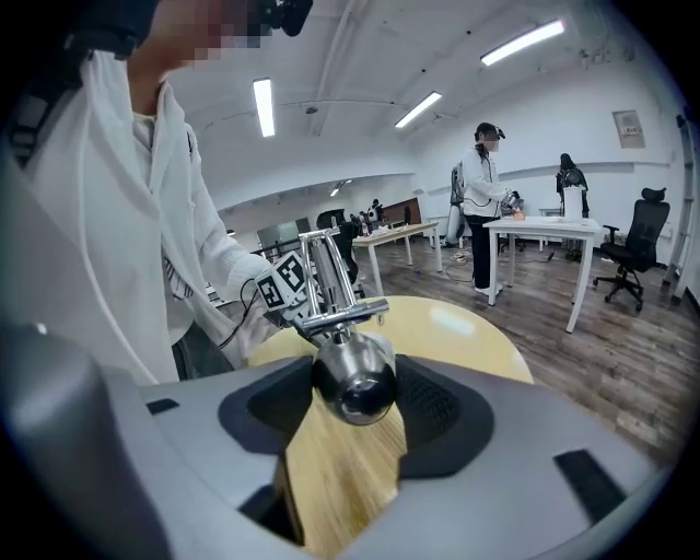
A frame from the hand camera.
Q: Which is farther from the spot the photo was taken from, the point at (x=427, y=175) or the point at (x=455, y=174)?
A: the point at (x=427, y=175)
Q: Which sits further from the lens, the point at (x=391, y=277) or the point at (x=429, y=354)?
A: the point at (x=391, y=277)
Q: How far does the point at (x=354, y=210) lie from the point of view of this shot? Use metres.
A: approx. 5.67 metres
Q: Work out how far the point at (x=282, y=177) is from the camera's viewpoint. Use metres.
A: approx. 3.45 metres
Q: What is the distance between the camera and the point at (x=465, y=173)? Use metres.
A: approx. 1.20 metres
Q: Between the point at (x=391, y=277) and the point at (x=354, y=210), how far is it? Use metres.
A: approx. 3.77 metres
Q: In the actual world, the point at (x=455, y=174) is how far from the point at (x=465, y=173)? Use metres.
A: approx. 0.23 metres
